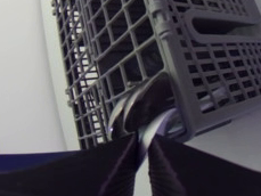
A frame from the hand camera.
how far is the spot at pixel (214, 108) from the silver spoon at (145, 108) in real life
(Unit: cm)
3.5 centimetres

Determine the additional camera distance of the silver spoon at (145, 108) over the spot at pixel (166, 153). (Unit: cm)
4.6 centimetres

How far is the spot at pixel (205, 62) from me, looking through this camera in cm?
13.4 centimetres

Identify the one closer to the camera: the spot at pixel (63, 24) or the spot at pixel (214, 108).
the spot at pixel (214, 108)

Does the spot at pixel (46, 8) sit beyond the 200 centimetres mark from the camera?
no

